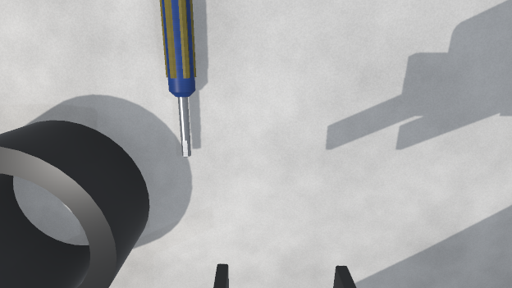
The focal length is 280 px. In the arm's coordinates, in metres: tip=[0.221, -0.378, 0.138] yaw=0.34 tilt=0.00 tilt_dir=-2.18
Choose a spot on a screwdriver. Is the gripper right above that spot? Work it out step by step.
Screwdriver: at (178, 29)
Spot straight below the gripper: (267, 176)
Error right in the image ≈ -0.046 m
Error up in the image ≈ 0.084 m
Image right, in the arm's axes = (cos(yaw), sin(yaw)) = (cos(0.34), sin(0.34)) = (0.943, 0.333)
Image up, in the arm's axes = (-sin(yaw), cos(yaw)) = (-0.333, 0.943)
Move = error right * image right + error up * image up = -0.046 * (0.943, 0.333) + 0.084 * (-0.333, 0.943) = (-0.071, 0.064) m
Goal = tip + move = (0.221, -0.378) + (-0.071, 0.064) = (0.150, -0.314) m
Distance to move = sqrt((-0.071)^2 + 0.064^2) = 0.096 m
Lined up (within 0.02 m)? 0.096 >= 0.02, so no
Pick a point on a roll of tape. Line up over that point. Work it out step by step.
Roll of tape: at (13, 246)
Spot straight below the gripper: (267, 176)
Error right in the image ≈ -0.157 m
Error up in the image ≈ -0.038 m
Image right, in the arm's axes = (cos(yaw), sin(yaw)) = (cos(0.34), sin(0.34)) = (0.943, 0.333)
Image up, in the arm's axes = (-sin(yaw), cos(yaw)) = (-0.333, 0.943)
Move = error right * image right + error up * image up = -0.157 * (0.943, 0.333) + (-0.038) * (-0.333, 0.943) = (-0.135, -0.088) m
Goal = tip + move = (0.221, -0.378) + (-0.135, -0.088) = (0.086, -0.466) m
Distance to move = sqrt((-0.135)^2 + (-0.088)^2) = 0.161 m
Already lined up (within 0.02 m)? 0.161 >= 0.02, so no
